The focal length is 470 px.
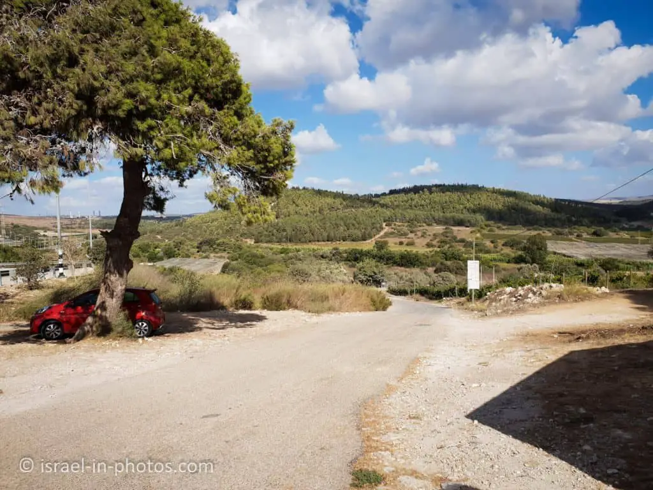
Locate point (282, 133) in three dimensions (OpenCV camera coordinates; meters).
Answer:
(-1.18, -3.02, 12.84)

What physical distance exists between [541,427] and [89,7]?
36.9ft

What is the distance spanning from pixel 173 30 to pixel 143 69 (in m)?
1.72

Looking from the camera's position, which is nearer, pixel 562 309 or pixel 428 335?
pixel 428 335

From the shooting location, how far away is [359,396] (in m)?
7.34

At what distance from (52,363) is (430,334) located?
1016cm

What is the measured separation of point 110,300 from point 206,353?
126 inches

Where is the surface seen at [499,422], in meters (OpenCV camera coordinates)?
(2.16, 2.22, 5.91)

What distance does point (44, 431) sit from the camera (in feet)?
17.9

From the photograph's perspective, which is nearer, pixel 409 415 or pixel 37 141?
pixel 409 415

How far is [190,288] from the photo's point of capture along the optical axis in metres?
21.1

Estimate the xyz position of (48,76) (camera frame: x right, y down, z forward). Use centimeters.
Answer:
(-552, -334, 942)

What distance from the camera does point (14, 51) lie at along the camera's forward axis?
9367mm

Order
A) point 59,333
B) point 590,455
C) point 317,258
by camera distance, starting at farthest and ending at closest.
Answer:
point 317,258 → point 59,333 → point 590,455

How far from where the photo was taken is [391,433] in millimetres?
5723

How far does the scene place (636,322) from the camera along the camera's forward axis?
13477 millimetres

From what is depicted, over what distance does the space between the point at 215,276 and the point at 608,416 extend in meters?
21.3

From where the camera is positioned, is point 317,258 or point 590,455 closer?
point 590,455

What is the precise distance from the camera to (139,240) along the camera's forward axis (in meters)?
73.7

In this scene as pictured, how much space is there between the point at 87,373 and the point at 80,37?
6707 mm

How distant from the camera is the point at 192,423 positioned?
228 inches

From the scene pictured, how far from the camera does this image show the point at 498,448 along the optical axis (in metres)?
5.08

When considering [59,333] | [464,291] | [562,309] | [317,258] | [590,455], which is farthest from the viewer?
[317,258]
